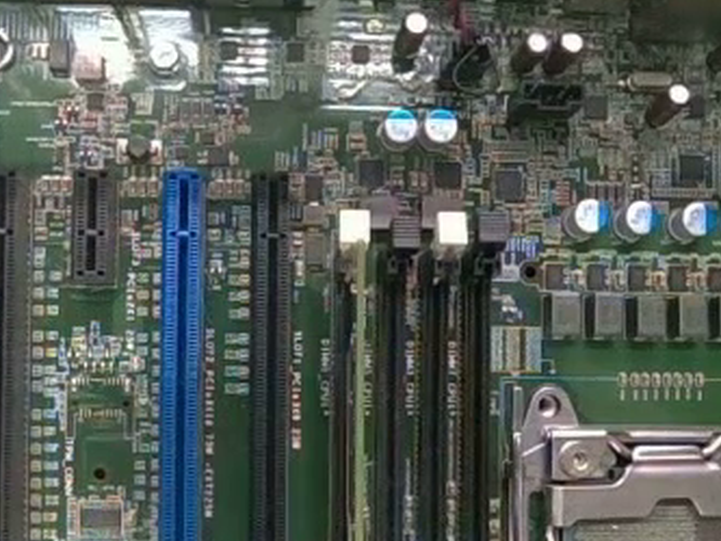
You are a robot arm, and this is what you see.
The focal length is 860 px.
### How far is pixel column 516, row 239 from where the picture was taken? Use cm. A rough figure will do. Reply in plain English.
In camera coordinates, pixel column 516, row 239 has a depth of 21 cm.

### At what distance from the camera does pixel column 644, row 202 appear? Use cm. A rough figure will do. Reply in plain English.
The estimated depth of pixel column 644, row 202 from the camera is 21 cm.

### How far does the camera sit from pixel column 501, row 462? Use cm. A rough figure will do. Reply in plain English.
The estimated depth of pixel column 501, row 462 from the camera is 20 cm.

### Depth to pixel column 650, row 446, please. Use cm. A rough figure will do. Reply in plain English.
Pixel column 650, row 446 is at a depth of 21 cm.

